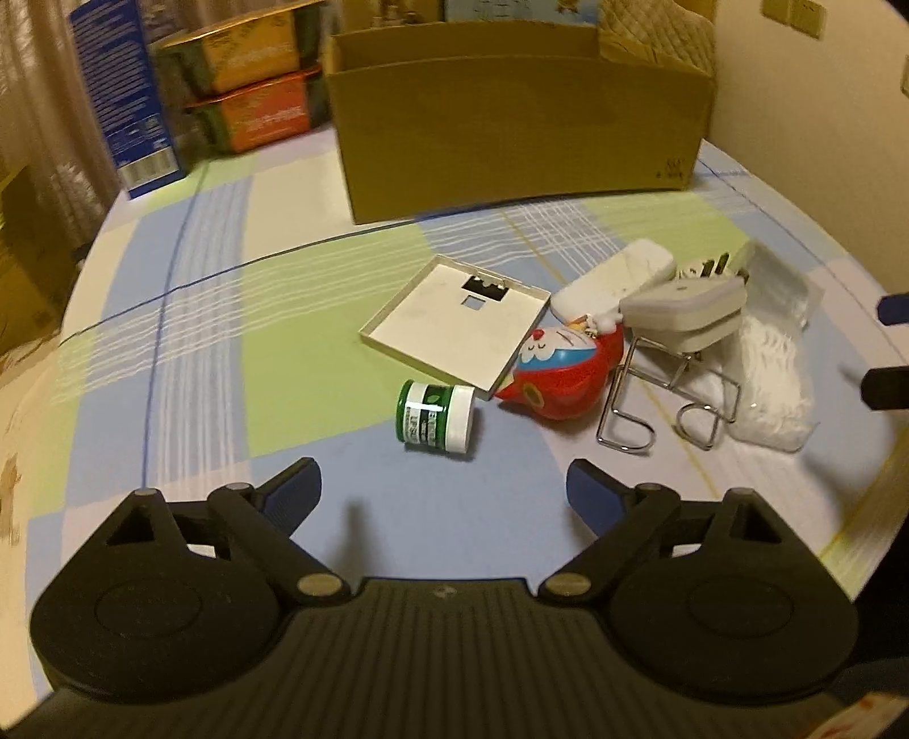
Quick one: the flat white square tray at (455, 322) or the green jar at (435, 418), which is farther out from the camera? The flat white square tray
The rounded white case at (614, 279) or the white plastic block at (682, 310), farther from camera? The rounded white case
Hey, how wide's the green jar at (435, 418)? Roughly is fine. 3 centimeters
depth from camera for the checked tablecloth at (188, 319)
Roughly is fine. 27 centimeters
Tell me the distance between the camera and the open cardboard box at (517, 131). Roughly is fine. 29 centimeters
